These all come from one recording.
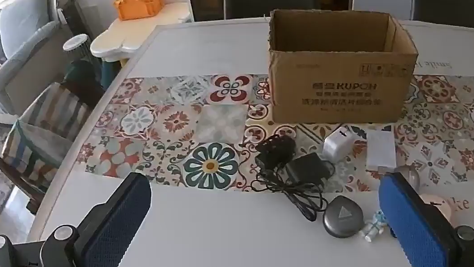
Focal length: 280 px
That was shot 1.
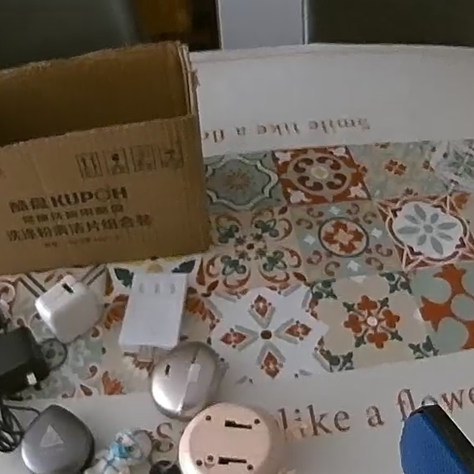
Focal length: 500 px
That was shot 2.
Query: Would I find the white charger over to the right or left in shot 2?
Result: left
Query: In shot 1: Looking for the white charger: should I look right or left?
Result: right
